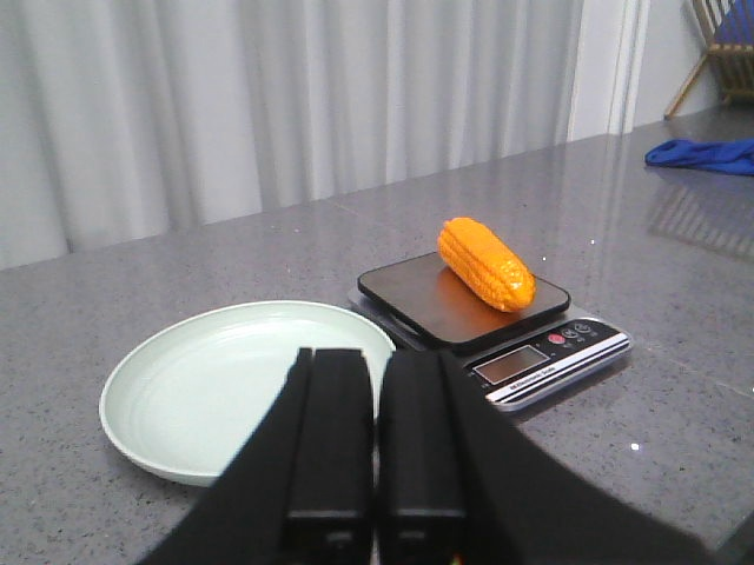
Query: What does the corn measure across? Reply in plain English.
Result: It measures about 45 mm.
